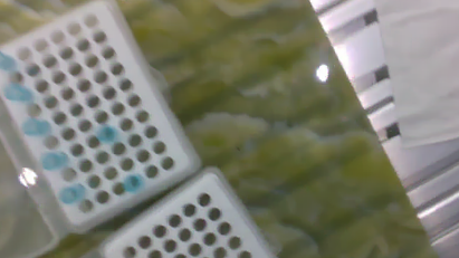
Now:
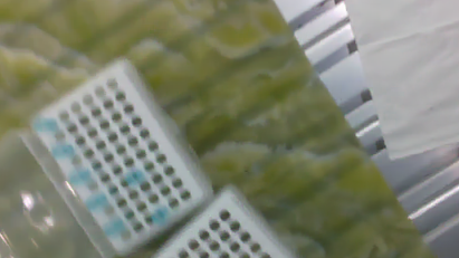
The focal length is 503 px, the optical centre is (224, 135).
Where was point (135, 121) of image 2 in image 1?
[115, 68]
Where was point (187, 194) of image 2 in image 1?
[170, 163]
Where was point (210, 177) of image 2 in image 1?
[196, 148]
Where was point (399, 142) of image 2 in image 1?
[415, 128]
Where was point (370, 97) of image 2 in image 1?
[387, 75]
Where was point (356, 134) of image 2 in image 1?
[368, 116]
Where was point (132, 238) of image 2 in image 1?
[94, 210]
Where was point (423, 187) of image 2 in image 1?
[435, 183]
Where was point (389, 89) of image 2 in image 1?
[408, 68]
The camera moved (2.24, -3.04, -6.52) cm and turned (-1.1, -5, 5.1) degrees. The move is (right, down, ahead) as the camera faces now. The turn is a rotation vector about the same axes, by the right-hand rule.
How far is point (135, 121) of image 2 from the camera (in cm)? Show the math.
In image 1: (115, 68)
Lens distortion: small
Without the rotation = (115, 68) rotated by (1.1, 5, -5.1) degrees = (154, 67)
Parallax in y = 67 - 121 = -54 px
Pixels from centre = 67 - 135 = -68 px
Depth = (focal length · move down - pixels from centre · move ahead) / parallax = (503 · (-3.04) - (-68) · (-6.52)) / (-54) = (-1529.12 - 443.36) / (-54) = -1972.48 / (-54) = 36.5 cm
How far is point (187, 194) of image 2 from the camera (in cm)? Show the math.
In image 1: (170, 163)
Lens distortion: small
Without the rotation = (170, 163) rotated by (1.1, 5, -5.1) degrees = (216, 156)
Parallax in y = 156 - 194 = -38 px
Pixels from centre = 156 - 135 = 21 px
Depth = (focal length · move down - pixels from centre · move ahead) / parallax = (503 · (-3.04) - 21 · (-6.52)) / (-38) = (-1529.12 - (-136.92)) / (-38) = -1392.2 / (-38) = 36.6 cm
